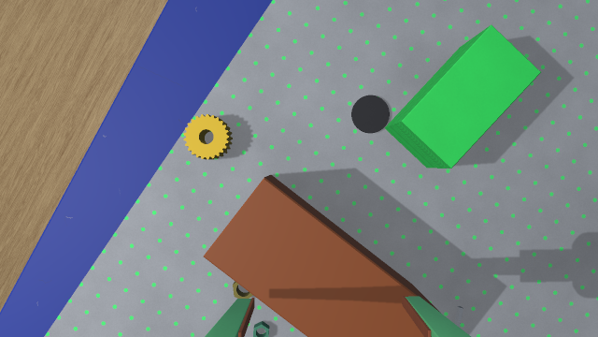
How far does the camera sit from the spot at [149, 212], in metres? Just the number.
0.220
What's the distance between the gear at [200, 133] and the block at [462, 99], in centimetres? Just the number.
15.0
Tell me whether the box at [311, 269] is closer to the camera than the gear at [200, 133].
yes
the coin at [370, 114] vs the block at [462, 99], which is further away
coin
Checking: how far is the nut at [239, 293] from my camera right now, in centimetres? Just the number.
21.7
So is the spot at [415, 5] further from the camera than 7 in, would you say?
yes
